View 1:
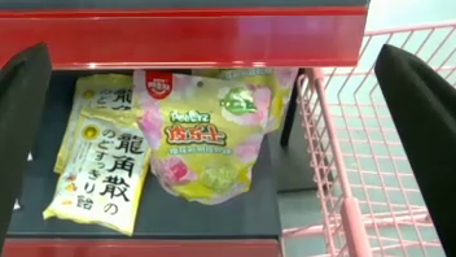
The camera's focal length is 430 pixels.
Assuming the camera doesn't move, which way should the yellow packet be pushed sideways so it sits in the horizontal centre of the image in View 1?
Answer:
right
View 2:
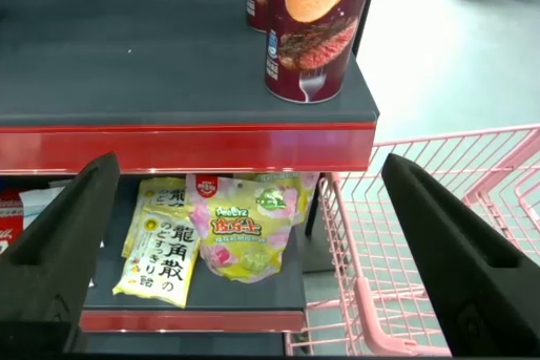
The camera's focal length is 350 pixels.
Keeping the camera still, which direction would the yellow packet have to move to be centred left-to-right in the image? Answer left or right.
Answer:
right
